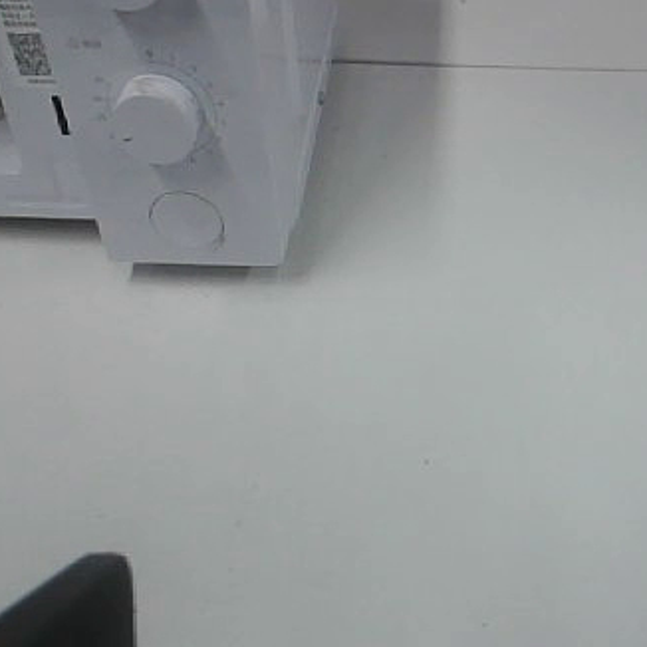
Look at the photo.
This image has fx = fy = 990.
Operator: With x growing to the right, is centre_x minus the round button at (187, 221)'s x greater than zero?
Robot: yes
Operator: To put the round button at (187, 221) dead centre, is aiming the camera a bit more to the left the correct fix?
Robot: yes
